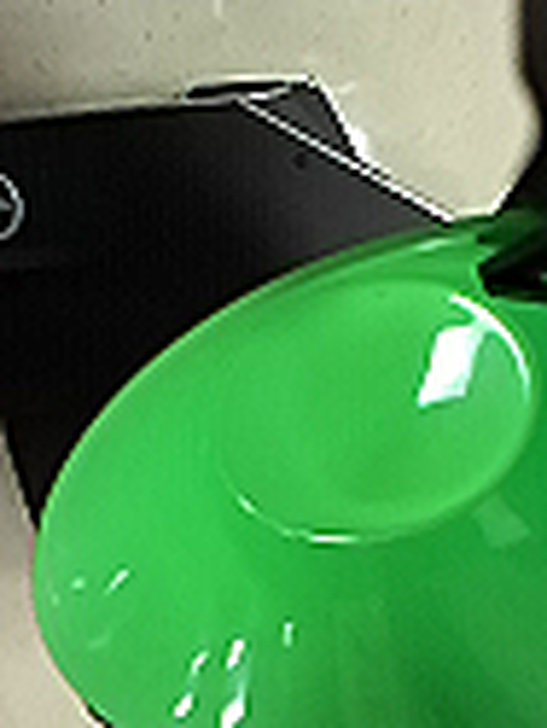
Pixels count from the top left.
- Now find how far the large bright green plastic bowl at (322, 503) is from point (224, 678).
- 6.6 centimetres
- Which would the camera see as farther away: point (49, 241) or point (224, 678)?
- point (49, 241)
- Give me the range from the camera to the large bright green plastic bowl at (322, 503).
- 18.6 centimetres
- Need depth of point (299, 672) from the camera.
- 18.7 centimetres
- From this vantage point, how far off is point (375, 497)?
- 18.6 centimetres
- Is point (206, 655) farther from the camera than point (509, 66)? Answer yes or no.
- no
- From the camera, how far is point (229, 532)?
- 18.2 centimetres
